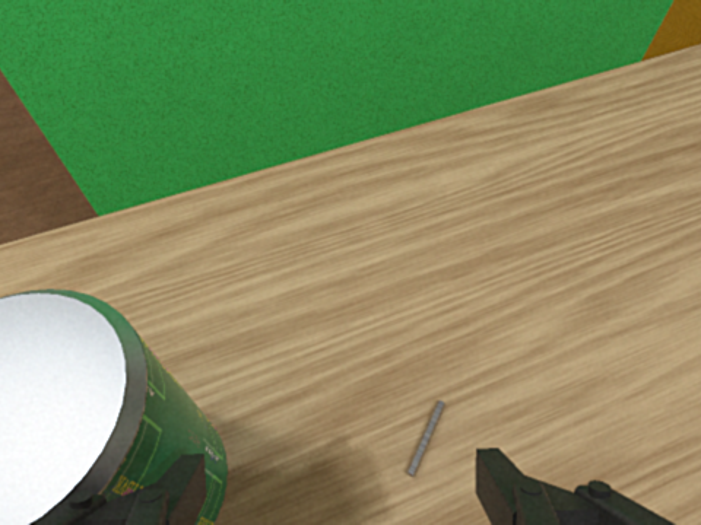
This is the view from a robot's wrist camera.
In the eye-in-hand camera, the up/down gap between the gripper's aim and the can at (31, 416) is 2.0 centimetres up.
The side-to-side move that centers the gripper on the can at (31, 416) is 7.7 centimetres left.
The gap from the gripper tips to the driver bit at (425, 438) is around 9.8 centimetres.
